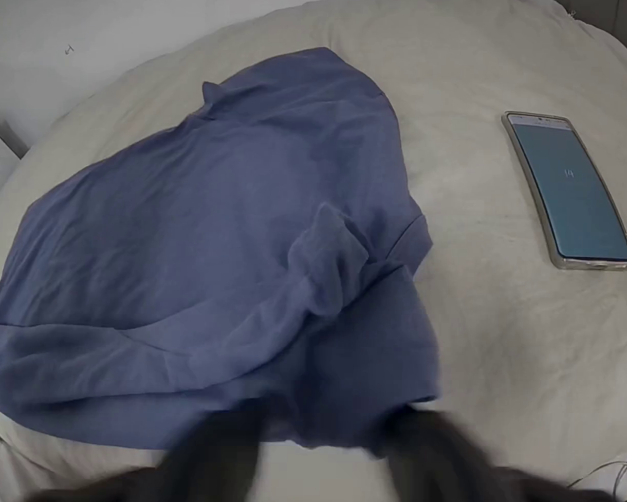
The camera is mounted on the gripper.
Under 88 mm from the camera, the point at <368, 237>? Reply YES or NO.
NO
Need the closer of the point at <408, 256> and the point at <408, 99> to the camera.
the point at <408, 256>
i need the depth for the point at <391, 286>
154 mm
